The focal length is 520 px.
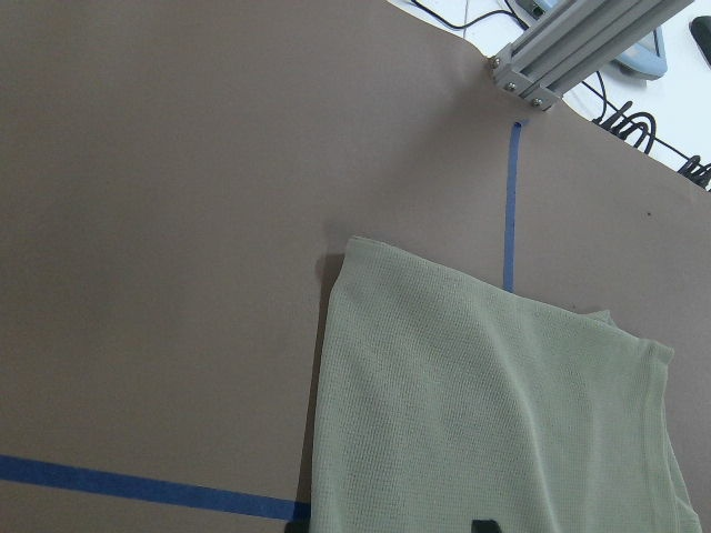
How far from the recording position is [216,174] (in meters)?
0.320

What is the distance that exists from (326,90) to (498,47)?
390mm

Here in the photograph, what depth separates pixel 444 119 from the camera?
1.415 ft

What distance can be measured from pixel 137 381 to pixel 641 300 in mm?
442

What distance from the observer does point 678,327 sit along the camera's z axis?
502 millimetres

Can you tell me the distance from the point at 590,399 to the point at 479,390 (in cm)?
11.4

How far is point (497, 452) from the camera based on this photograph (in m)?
0.355

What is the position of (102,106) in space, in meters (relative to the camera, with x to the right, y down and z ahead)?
(-0.147, -0.095, 0.300)

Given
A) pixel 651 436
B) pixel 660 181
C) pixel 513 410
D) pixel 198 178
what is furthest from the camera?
pixel 660 181

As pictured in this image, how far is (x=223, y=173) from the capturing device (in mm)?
323

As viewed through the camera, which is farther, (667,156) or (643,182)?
(667,156)

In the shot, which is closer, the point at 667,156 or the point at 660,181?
the point at 660,181

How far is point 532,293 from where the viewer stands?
16.53 inches

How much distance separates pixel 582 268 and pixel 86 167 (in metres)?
0.395

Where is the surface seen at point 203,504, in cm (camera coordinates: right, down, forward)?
(-7.7, 11.9, 26.2)

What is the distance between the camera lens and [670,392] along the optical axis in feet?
1.530

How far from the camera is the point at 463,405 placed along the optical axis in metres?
0.354

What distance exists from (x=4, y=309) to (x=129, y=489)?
4.14 inches

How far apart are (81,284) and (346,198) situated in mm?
174

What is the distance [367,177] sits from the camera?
0.375m

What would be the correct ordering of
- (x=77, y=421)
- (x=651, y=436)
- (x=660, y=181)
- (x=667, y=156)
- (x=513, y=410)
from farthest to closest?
(x=667, y=156)
(x=660, y=181)
(x=651, y=436)
(x=513, y=410)
(x=77, y=421)

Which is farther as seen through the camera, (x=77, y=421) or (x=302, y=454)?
(x=302, y=454)

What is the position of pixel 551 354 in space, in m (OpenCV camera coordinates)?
(0.155, 0.068, 0.409)
